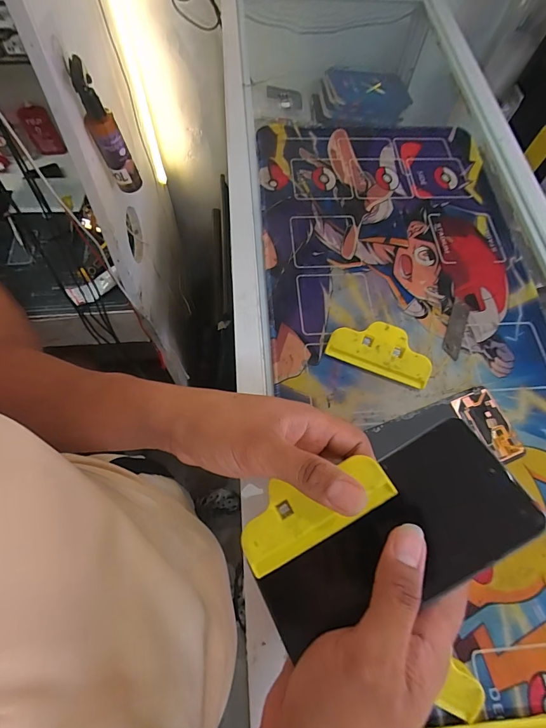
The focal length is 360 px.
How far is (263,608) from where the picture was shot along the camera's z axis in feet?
0.905

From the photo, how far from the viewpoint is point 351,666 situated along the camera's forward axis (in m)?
0.160

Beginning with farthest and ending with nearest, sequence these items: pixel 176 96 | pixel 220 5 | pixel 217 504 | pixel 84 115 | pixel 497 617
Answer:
pixel 217 504
pixel 176 96
pixel 220 5
pixel 84 115
pixel 497 617

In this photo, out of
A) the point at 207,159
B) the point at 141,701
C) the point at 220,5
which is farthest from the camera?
the point at 207,159

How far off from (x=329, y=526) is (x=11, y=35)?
79.9cm

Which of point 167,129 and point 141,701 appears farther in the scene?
point 167,129

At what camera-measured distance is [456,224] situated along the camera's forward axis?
432 mm

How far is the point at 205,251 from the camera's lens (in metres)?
1.066

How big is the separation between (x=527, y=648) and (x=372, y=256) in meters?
0.369

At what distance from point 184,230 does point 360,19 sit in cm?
63.1

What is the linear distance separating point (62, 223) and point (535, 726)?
3.091 feet

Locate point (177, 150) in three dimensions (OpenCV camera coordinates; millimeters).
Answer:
(-243, -544, 918)

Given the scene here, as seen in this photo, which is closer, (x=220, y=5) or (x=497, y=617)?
(x=497, y=617)

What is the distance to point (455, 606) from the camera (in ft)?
0.637

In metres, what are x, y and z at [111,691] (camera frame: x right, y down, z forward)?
(-0.080, 0.162, 0.179)

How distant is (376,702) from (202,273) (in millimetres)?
1030

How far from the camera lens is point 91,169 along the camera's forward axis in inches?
18.84

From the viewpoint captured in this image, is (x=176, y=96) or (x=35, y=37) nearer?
(x=35, y=37)

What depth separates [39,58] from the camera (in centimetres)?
36.3

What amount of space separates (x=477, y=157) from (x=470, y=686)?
0.558 metres

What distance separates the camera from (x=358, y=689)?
15.5 cm

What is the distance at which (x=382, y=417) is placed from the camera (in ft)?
1.102

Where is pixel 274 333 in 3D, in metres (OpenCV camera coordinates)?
(0.002, -0.031, 0.367)
